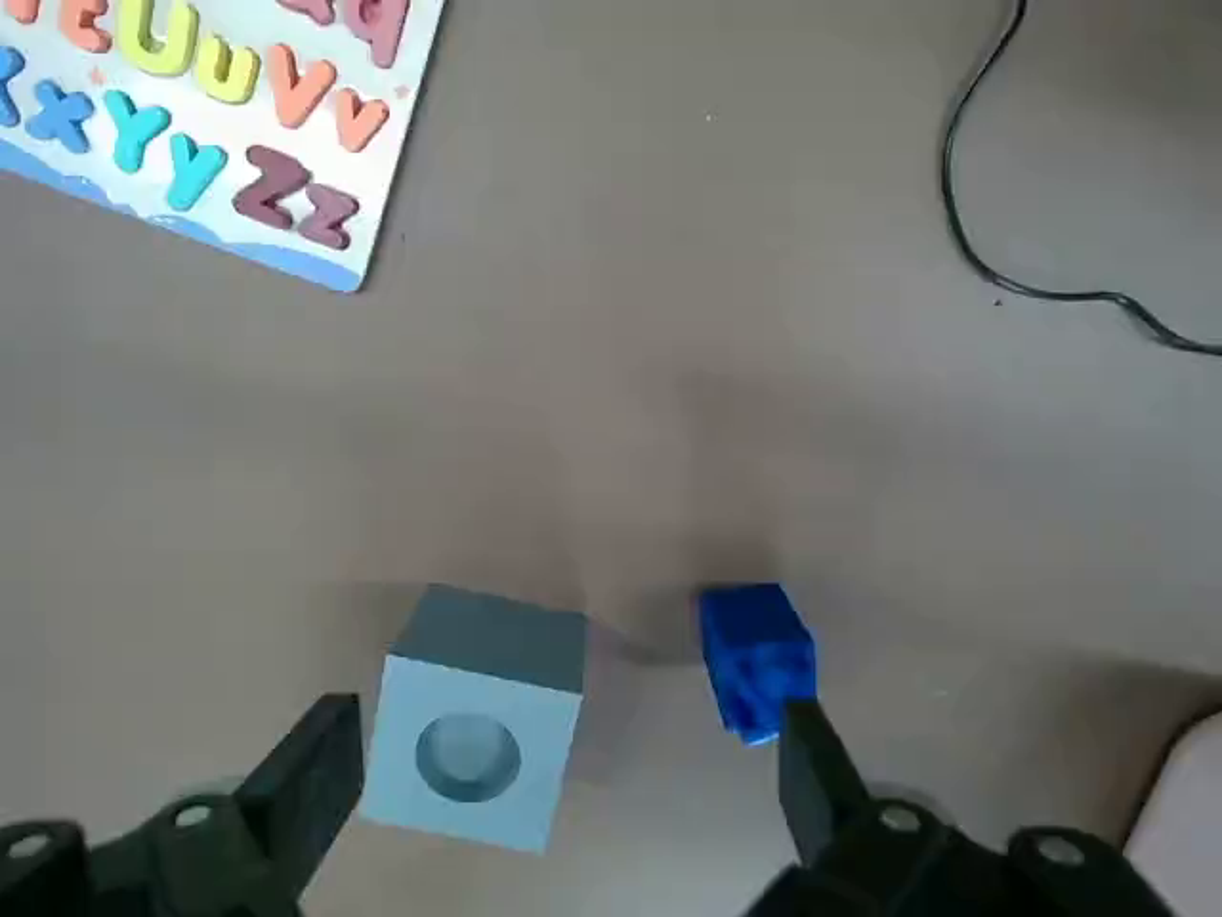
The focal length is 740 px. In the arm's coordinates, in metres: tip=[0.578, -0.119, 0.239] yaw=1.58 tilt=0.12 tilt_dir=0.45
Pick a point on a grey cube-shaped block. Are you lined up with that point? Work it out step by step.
Grey cube-shaped block: pixel (485, 669)
Going straight down, the gripper lands at: (582, 460)
Offset right in the image ≈ -0.045 m
Offset up in the image ≈ -0.082 m
Image right, in the arm's axes = (cos(yaw), sin(yaw)) = (cos(1.58), sin(1.58)) = (-0.009, 1.000)
Image up, in the arm's axes = (-sin(yaw), cos(yaw)) = (-1.000, -0.009)
Move = offset right × image right + offset up × image up = -0.045 × (-0.009, 1.000) + (-0.082) × (-1.000, -0.009) = (0.082, -0.044) m
Goal = tip + move = (0.578, -0.119) + (0.082, -0.044) = (0.660, -0.163) m
Length of the move = √(0.082² + (-0.044)²) = 0.093 m
Lined up (within 0.02 m)? 0.093 ≥ 0.02, so no
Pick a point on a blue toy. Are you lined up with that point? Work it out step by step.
Blue toy: pixel (757, 640)
Going straight down, the gripper lands at: (582, 460)
Offset right in the image ≈ 0.082 m
Offset up in the image ≈ -0.078 m
Image right, in the arm's axes = (cos(yaw), sin(yaw)) = (cos(1.58), sin(1.58)) = (-0.009, 1.000)
Image up, in the arm's axes = (-sin(yaw), cos(yaw)) = (-1.000, -0.009)
Move = offset right × image right + offset up × image up = 0.082 × (-0.009, 1.000) + (-0.078) × (-1.000, -0.009) = (0.077, 0.083) m
Goal = tip + move = (0.578, -0.119) + (0.077, 0.083) = (0.655, -0.036) m
Length of the move = √(0.077² + 0.083²) = 0.113 m
Lined up (within 0.02 m)? 0.113 ≥ 0.02, so no
